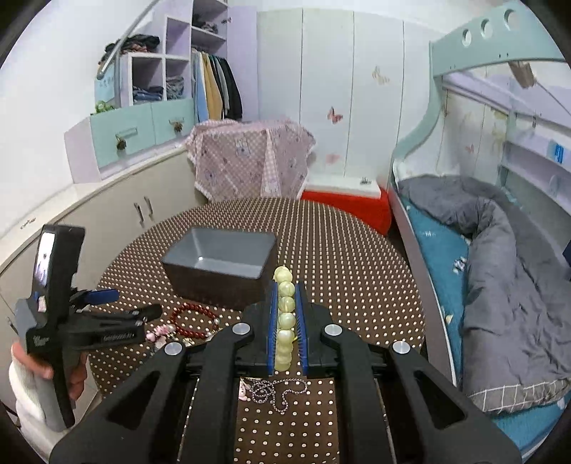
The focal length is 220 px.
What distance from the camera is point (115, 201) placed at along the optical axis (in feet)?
2.212

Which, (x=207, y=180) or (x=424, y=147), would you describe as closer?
(x=207, y=180)

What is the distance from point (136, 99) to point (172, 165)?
1.355ft

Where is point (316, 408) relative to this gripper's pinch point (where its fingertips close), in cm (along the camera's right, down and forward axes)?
(3.0, 13.4, 3.4)

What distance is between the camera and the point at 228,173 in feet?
3.762

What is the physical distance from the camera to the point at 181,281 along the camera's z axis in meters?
0.267

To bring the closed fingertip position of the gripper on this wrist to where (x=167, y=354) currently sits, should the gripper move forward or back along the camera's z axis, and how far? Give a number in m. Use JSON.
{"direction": "back", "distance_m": 0.073}

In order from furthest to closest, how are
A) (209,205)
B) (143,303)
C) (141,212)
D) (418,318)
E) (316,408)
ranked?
(141,212)
(209,205)
(143,303)
(418,318)
(316,408)

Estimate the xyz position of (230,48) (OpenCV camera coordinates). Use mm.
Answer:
(-424, -1447, 1234)

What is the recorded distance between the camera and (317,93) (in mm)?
1411

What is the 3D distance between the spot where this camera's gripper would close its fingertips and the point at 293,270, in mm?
214

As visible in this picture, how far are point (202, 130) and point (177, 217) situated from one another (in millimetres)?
872

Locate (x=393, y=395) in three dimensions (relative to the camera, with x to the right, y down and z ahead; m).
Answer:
(0.033, 0.049, 0.047)

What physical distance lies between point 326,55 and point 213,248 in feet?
5.459

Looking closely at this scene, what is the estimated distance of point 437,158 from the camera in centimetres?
138.7

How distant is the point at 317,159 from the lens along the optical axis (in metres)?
1.691

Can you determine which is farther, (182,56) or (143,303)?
(182,56)

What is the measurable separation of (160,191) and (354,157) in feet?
4.570

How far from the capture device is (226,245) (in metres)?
0.335

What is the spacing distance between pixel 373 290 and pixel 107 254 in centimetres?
89.8

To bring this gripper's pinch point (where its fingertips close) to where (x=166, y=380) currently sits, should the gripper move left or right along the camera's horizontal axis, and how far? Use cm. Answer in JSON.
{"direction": "left", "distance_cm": 3.4}

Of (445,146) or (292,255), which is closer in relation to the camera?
(292,255)

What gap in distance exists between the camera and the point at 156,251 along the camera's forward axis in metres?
0.381

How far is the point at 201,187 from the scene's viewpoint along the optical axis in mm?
1189

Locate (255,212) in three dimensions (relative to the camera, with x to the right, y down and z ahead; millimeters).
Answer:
(-67, -48, 506)

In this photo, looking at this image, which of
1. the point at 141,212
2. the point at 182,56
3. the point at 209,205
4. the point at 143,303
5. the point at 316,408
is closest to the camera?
the point at 316,408

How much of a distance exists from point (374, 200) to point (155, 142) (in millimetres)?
1383
